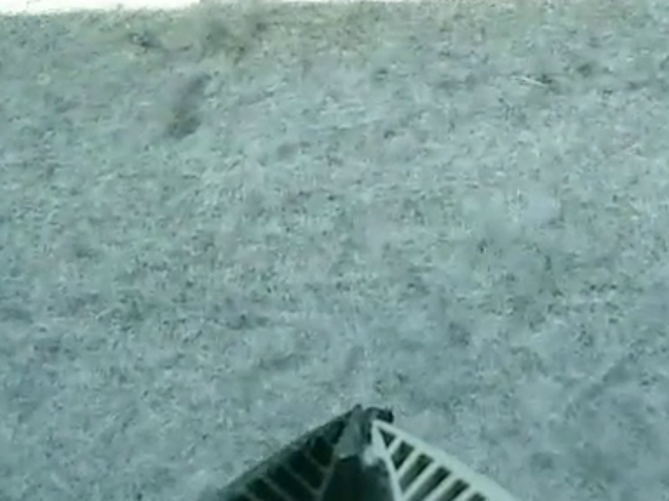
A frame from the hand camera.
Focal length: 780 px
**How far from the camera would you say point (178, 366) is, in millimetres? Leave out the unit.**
214

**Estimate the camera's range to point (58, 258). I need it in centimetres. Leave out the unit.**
24.1

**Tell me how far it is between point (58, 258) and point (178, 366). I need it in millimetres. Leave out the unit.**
56

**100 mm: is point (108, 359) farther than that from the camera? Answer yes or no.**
yes

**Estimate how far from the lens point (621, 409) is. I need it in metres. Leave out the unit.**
0.189

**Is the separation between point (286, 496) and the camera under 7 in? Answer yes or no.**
yes

